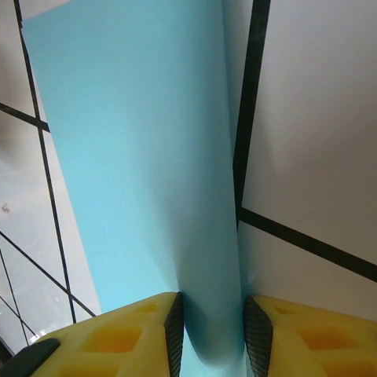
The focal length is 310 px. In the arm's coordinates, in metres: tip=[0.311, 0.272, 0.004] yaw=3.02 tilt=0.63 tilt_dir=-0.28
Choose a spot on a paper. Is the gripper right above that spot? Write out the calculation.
Paper: at (137, 157)
Going straight down, the gripper lands at: (221, 306)
Offset right in the picture ~ -0.031 m
Offset up in the picture ~ 0.042 m
Picture right, in the arm's axes = (cos(yaw), sin(yaw)) = (cos(3.02), sin(3.02)) = (-0.993, 0.121)
Picture up, in the arm's axes = (-sin(yaw), cos(yaw)) = (-0.121, -0.993)
Move = offset right * picture right + offset up * picture up = -0.031 * (-0.993, 0.121) + 0.042 * (-0.121, -0.993) = (0.026, -0.045) m
New position = tip + move = (0.311, 0.272) + (0.026, -0.045) = (0.337, 0.227) m
Length of the move = sqrt(0.026**2 + (-0.045)**2) = 0.052 m
Lined up (within 0.02 m)? 0.052 >= 0.02, so no
